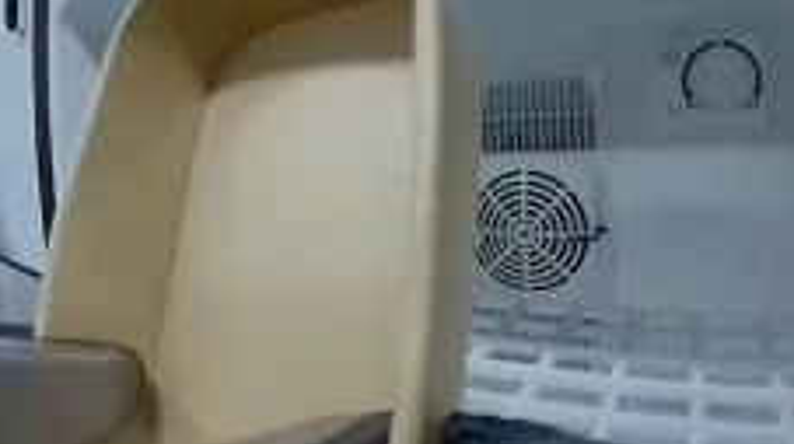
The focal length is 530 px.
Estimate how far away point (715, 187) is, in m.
0.287
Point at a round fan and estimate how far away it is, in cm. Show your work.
Pixel: (529, 228)
Opposite edges: (538, 169), (538, 291)
Apparent size = 291 - 169 = 122 px
Real size ≈ 8.1 cm
Depth = focal length × real size / apparent size = 530 × 8.1 / 122 = 35.2 cm
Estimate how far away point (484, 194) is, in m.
0.355
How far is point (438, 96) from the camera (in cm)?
10.4
